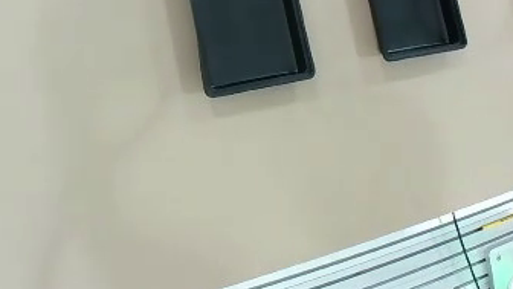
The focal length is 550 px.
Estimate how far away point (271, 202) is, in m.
0.682
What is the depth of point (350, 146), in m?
0.718
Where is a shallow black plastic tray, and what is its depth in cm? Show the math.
Pixel: (251, 31)
Endpoints: (194, 21), (298, 1)
Apparent size = √((298 − 194)² + (21 − 1)²) = 106 px
Actual size ≈ 13.0 cm
Depth = focal length × actual size / apparent size = 550 × 13.0 / 106 = 67.5 cm
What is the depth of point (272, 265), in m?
0.682
